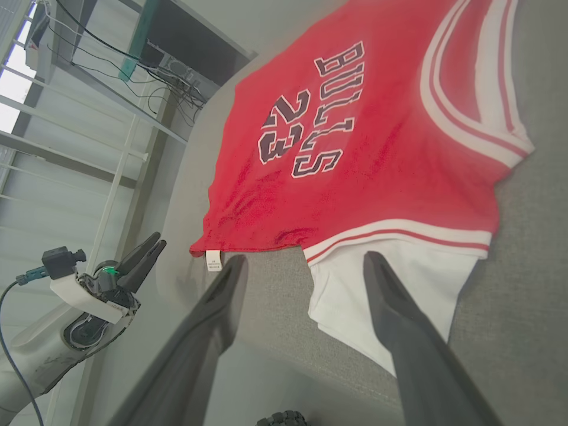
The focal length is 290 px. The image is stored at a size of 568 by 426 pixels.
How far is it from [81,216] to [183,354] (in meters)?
3.062

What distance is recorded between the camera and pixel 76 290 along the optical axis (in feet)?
1.195

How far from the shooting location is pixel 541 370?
0.145 m

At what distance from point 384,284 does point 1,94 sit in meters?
2.931

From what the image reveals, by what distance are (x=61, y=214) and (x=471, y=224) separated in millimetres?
3063

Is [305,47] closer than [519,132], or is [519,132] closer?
[519,132]

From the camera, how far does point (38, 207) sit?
2.430 meters

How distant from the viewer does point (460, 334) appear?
17.6 cm

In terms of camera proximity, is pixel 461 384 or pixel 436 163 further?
pixel 436 163

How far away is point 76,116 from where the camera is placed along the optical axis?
2.389 m

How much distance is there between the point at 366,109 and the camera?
0.858 ft

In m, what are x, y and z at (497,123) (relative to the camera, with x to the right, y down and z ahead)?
(0.137, -0.057, 0.178)

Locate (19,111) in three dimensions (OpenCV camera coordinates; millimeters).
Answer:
(-1933, -742, 2188)

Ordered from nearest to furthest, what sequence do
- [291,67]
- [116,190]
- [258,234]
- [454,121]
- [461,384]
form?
1. [461,384]
2. [454,121]
3. [258,234]
4. [291,67]
5. [116,190]

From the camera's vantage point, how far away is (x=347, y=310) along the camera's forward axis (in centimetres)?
23.7

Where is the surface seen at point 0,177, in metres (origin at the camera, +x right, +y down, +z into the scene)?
(-2.131, -0.266, 2.263)

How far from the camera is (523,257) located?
0.156 m

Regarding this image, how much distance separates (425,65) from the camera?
228 mm

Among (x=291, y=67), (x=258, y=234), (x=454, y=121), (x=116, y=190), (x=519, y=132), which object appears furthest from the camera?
(x=116, y=190)

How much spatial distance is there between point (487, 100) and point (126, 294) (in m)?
0.454

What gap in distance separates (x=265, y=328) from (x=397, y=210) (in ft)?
0.677

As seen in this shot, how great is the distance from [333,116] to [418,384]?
271mm
